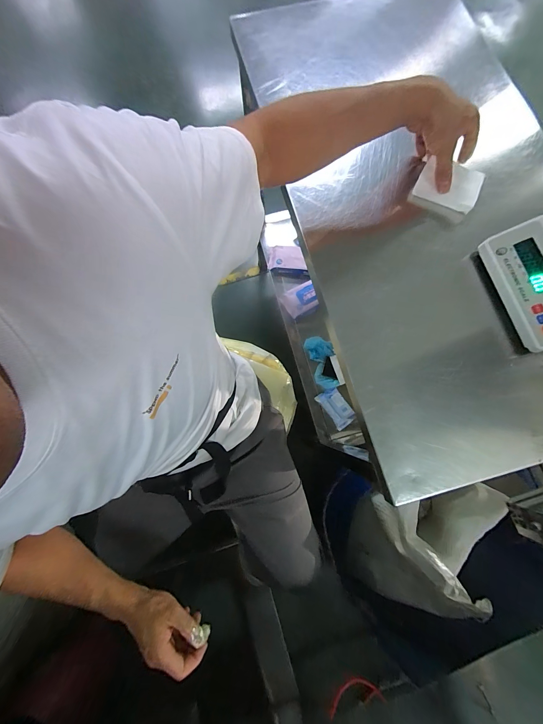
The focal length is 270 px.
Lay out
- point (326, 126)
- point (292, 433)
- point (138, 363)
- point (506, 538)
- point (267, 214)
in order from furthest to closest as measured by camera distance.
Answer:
1. point (292, 433)
2. point (267, 214)
3. point (506, 538)
4. point (326, 126)
5. point (138, 363)

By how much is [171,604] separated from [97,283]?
54.6cm

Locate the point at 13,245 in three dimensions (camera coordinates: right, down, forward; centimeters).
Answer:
(-13.6, -6.2, 14.5)

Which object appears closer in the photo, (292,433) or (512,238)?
(512,238)

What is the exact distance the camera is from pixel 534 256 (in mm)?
397

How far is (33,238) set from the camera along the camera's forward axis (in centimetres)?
14.7

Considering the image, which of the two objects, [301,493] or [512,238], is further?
[301,493]

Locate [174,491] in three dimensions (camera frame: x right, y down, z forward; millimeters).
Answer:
(-186, 248, 525)

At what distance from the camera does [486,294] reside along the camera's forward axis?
43.8 centimetres

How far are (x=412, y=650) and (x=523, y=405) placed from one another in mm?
603

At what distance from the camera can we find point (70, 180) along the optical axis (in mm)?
146

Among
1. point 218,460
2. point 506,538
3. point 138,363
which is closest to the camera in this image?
point 138,363

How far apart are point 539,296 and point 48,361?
0.574m

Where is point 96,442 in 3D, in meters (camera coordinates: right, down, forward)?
(-0.141, 0.065, 0.220)

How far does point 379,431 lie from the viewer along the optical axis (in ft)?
1.286

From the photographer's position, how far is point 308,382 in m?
0.981

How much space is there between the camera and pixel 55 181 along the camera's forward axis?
0.470ft

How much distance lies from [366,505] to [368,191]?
3.124 ft

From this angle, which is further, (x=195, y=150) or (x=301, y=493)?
(x=301, y=493)

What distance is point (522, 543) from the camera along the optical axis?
72.9 centimetres

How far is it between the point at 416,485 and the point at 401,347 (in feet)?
0.651

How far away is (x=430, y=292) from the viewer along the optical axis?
0.442m

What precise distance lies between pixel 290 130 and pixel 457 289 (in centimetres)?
33.8
